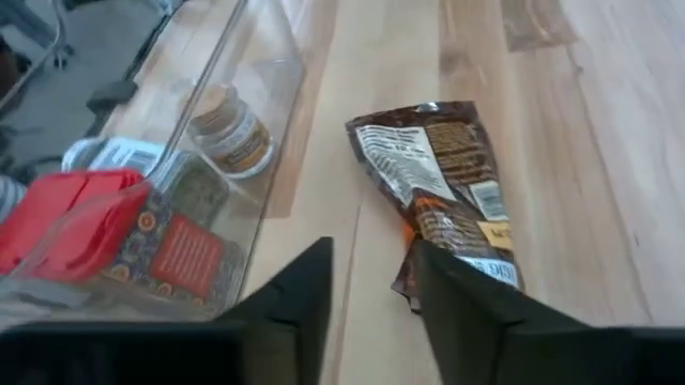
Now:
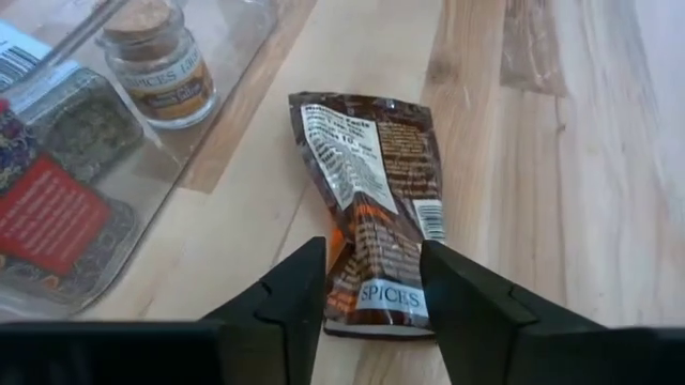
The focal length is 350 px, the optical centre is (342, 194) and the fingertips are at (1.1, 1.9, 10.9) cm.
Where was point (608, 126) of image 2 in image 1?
[628, 52]
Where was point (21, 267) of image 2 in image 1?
[180, 293]
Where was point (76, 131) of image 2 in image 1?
[185, 197]
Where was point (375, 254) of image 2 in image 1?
[437, 235]
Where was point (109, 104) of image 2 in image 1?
[202, 170]
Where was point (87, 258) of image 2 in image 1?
[216, 283]
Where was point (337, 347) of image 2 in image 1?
[418, 322]
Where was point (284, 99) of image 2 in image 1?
[335, 128]
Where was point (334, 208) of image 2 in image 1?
[399, 206]
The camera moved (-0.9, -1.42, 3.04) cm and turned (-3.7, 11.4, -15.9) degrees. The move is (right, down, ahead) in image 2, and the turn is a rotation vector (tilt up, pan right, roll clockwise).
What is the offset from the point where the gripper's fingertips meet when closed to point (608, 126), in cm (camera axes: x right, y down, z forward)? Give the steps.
In image 1: (628, 52)
Lens distortion: small
Without the rotation = (628, 52) rotated by (3.7, -11.4, 15.9) degrees = (558, 113)
Disparity in x = 558 - 608 = -50 px
Pixels from centre = 558 - 342 = 216 px
Depth = (focal length * move right - pixels from centre * move ahead) / disparity = (350 * (-0.9) - 216 * 3.04) / (-50) = (-315 - 656.64) / (-50) = -971.64 / (-50) = 19.4 cm
Right of the camera ≈ 14.9 cm
Down from the camera ≈ -3.8 cm
Offset = (right, down, depth) - fingertips = (14.9, -3.8, 19.4) - (1.1, 1.9, 10.9) = (13.8, -5.7, 8.5) cm
Would the fingertips close on that exact spot? no
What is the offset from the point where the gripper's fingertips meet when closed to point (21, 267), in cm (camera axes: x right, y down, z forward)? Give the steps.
In image 1: (180, 293)
Lens distortion: small
Without the rotation = (180, 293) rotated by (3.7, -11.4, 15.9) degrees = (68, 217)
Disparity in y = 217 - 267 = -50 px
Pixels from centre = 217 - 194 = 23 px
Depth = (focal length * move down - pixels from centre * move ahead) / disparity = (350 * (-1.42) - 23 * 3.04) / (-50) = (-497 - 69.92) / (-50) = -566.92 / (-50) = 11.3 cm
Right of the camera = (x - centre x) * depth / focal length = (21 - 342) * 11.3 / 350 = -10.4 cm
Down from the camera = (y - centre y) * depth / focal length = (267 - 194) * 11.3 / 350 = 2.4 cm
Offset = (right, down, depth) - fingertips = (-10.4, 2.4, 11.3) - (1.1, 1.9, 10.9) = (-11.5, 0.5, 0.4) cm
Would the fingertips close on that exact spot? no
